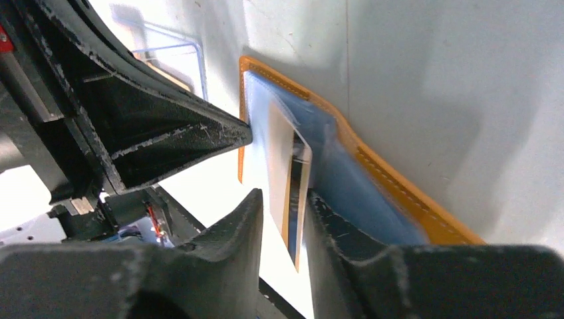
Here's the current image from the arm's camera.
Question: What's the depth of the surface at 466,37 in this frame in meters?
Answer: Close to 0.089 m.

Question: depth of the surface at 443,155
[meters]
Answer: The depth is 0.107 m.

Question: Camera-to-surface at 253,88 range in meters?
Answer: Depth: 0.169 m.

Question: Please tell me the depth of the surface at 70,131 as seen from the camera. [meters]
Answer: 0.134 m, roughly.

